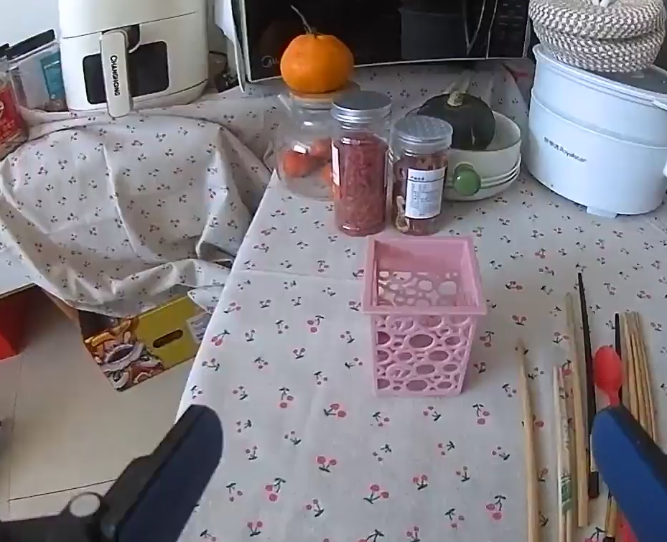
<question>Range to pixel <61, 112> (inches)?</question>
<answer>roughly 22.6 in</answer>
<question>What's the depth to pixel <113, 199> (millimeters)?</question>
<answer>roughly 576 mm</answer>
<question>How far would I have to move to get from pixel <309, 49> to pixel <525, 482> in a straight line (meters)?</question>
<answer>roughly 0.462 m</answer>
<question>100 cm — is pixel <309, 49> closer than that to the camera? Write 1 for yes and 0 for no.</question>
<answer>1</answer>
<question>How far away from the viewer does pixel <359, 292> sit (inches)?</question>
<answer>roughly 16.4 in</answer>
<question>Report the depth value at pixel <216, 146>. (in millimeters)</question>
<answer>roughly 585 mm</answer>
